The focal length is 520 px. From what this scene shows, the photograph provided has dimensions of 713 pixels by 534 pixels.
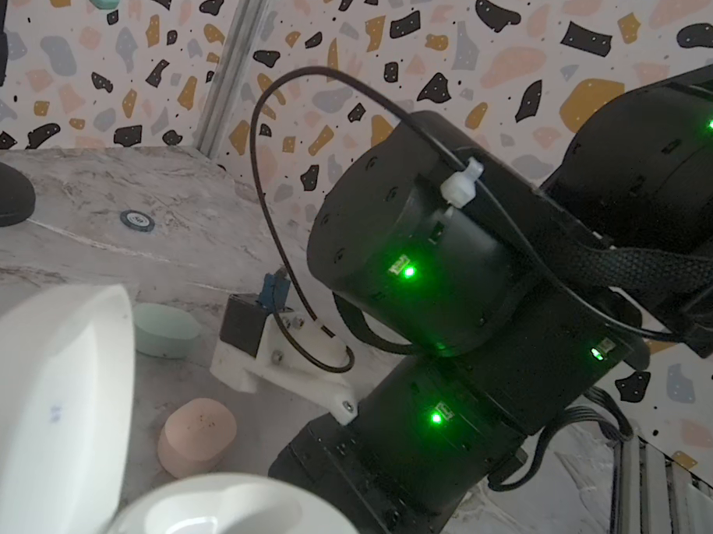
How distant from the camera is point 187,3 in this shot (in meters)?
0.72

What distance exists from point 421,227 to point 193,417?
234mm

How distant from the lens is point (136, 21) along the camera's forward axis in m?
0.66

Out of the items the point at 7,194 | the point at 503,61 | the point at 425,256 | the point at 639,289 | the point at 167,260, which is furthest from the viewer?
the point at 503,61

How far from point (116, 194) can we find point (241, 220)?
174 millimetres

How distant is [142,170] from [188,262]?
20.9 centimetres

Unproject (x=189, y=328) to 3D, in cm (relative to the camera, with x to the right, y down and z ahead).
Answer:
(-14.0, 4.9, 41.8)

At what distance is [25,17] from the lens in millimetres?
522

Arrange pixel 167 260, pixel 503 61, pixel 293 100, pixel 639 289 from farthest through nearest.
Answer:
1. pixel 293 100
2. pixel 503 61
3. pixel 167 260
4. pixel 639 289

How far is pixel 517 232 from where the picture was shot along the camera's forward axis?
0.19 metres

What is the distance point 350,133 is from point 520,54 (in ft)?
0.79

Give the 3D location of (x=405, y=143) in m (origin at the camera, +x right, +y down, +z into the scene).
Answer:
(0.015, -0.041, 0.197)

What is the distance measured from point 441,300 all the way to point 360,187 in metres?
0.05

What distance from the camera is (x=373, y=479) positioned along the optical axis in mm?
235

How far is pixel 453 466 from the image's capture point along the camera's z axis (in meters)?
0.23

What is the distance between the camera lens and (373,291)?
0.18 metres

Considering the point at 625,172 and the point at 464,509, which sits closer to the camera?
the point at 625,172

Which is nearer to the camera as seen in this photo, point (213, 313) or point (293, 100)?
point (213, 313)

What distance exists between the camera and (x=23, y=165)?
53.6cm

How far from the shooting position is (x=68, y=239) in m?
0.47

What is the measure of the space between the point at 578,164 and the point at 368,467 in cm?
14.6

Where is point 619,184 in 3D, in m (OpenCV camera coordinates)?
(0.092, -0.028, 0.219)

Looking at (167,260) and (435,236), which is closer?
(435,236)
